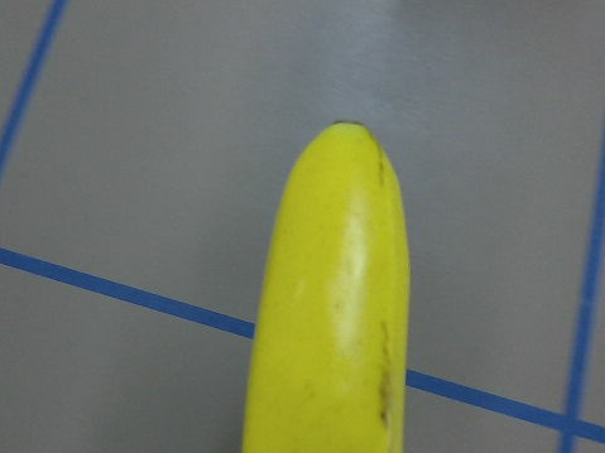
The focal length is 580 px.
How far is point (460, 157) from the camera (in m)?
0.400
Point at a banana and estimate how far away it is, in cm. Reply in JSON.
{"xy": [321, 446], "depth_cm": 12.6}
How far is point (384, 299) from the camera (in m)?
0.141
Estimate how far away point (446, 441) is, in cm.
36.5
